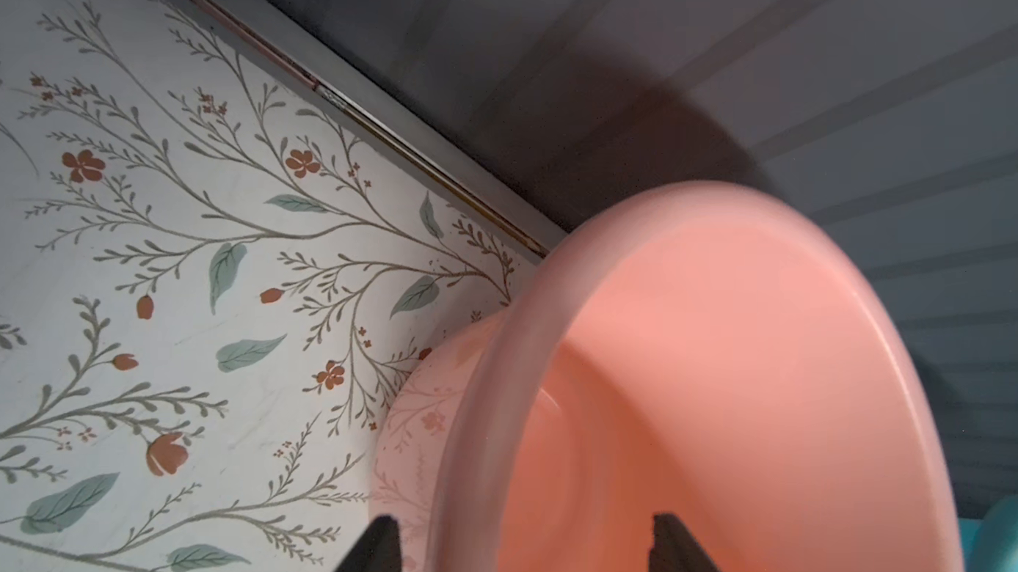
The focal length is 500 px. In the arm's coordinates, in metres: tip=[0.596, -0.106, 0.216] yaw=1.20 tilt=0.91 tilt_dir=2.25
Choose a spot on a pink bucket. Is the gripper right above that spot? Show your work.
Pink bucket: pixel (732, 391)
Going straight down, the gripper lands at: (322, 464)
Error right in the image ≈ 0.144 m
Error up in the image ≈ 0.030 m
Image right, in the arm's axes = (cos(yaw), sin(yaw)) = (cos(1.20), sin(1.20)) = (0.362, 0.932)
Image up, in the arm's axes = (-sin(yaw), cos(yaw)) = (-0.932, 0.362)
Move = error right × image right + error up × image up = 0.144 × (0.362, 0.932) + 0.030 × (-0.932, 0.362) = (0.024, 0.145) m
Target = tip + move = (0.596, -0.106) + (0.024, 0.145) = (0.620, 0.039) m
Distance to move = √(0.024² + 0.145²) = 0.147 m
Lined up (within 0.02 m)? 0.147 ≥ 0.02, so no
